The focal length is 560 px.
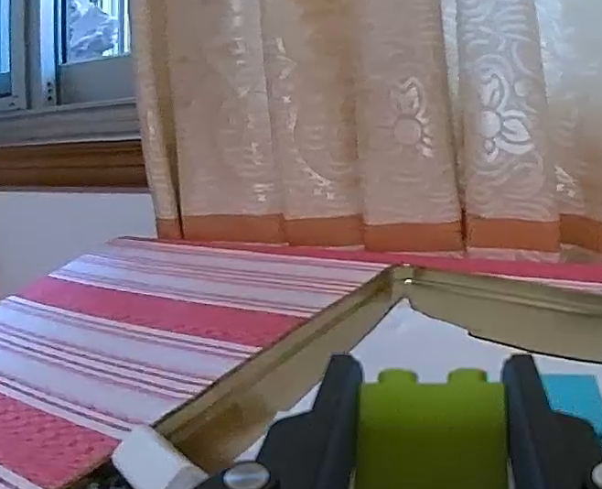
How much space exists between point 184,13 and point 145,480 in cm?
46.8

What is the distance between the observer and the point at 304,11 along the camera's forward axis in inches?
18.89

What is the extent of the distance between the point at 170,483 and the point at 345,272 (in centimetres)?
34.5

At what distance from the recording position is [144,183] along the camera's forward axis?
68.3cm

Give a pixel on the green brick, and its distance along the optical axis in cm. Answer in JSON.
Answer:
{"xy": [430, 464], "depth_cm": 10.0}

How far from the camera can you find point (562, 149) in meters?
0.462

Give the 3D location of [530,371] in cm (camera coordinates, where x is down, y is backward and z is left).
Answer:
(2.6, -10.5, -4.6)

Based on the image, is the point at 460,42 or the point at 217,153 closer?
the point at 460,42

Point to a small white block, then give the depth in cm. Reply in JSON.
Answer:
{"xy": [155, 464], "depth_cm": 17.5}

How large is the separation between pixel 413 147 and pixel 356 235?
107 millimetres

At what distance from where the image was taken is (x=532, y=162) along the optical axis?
17.76 inches

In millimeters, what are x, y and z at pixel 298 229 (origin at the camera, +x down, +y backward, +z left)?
(-15, -563, 3)

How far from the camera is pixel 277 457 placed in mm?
89

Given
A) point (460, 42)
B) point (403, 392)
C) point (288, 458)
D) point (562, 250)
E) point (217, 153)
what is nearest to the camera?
point (288, 458)

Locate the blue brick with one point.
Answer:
(578, 405)

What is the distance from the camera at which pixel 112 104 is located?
72.5 centimetres

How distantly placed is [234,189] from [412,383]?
0.480 m

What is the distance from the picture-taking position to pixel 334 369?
0.113 metres

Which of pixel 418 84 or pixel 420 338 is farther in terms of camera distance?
pixel 418 84

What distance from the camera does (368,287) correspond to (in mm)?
340
